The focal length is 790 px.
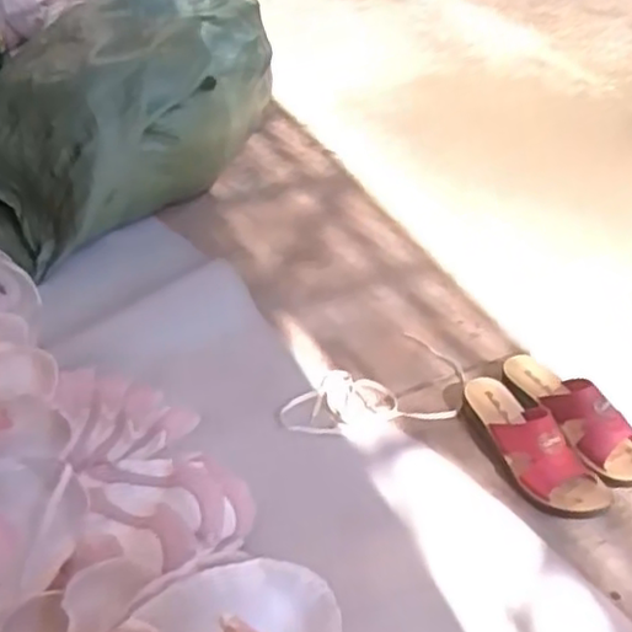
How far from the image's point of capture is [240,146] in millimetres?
1516

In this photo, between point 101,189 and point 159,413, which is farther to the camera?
point 101,189

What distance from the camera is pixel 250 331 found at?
1.150m

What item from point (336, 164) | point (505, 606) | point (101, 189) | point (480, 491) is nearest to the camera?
point (505, 606)

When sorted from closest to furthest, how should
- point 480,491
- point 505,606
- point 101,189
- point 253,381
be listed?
point 505,606, point 480,491, point 253,381, point 101,189

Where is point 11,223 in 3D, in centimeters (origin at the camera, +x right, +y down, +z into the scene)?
(-50.6, -15.8, 131.0)

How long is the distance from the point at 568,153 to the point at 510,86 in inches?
12.67

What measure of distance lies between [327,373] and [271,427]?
0.415 feet

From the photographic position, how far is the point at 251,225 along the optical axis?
135.8 cm

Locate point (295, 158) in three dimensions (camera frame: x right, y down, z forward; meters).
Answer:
(-0.041, -0.319, 1.551)

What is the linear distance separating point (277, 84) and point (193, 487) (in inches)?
44.07

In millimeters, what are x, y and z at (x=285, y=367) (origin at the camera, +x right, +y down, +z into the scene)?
(-41, 67, 1104)

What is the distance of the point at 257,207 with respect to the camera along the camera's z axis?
141.1 centimetres

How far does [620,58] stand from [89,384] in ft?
5.702

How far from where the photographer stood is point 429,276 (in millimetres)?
1279

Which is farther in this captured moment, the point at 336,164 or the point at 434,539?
the point at 336,164

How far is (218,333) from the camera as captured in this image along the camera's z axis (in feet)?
3.747

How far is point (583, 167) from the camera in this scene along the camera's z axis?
5.164 feet

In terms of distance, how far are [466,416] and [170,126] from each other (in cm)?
63.2

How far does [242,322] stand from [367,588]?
16.91 inches

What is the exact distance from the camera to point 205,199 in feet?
4.755

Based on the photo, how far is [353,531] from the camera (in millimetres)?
917

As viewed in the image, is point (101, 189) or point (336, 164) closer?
point (101, 189)
